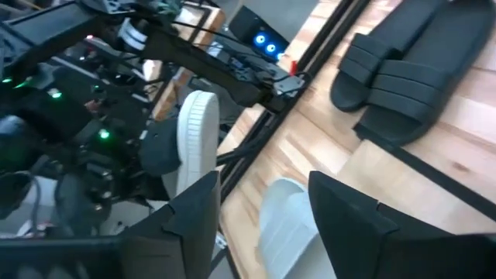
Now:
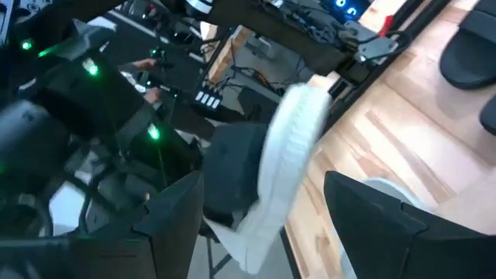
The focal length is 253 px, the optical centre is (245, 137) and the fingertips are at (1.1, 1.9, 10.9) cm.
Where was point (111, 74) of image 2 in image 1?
[69, 99]
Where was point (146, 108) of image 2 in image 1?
[95, 120]
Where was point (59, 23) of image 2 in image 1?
[30, 65]
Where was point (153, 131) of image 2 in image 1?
[103, 133]
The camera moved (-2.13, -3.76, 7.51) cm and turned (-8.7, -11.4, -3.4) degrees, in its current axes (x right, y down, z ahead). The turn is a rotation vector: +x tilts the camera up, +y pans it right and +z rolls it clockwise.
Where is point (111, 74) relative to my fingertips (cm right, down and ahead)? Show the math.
In image 1: (69, 99)
Lens distortion: small, but the point shifts too little to triangulate reliably
Depth ≈ 16.4 cm
Right of the camera = (x - centre x) × depth / focal length = (111 - 245) × 16.4 / 253 = -8.7 cm
Down from the camera = (y - centre y) × depth / focal length = (74 - 137) × 16.4 / 253 = -4.1 cm
From the fingertips = (right, down, depth) - fingertips = (-8.7, -4.1, 16.4) - (1.1, 1.9, 10.9) = (-9.8, -6.0, 5.5) cm
Between the fingers? no
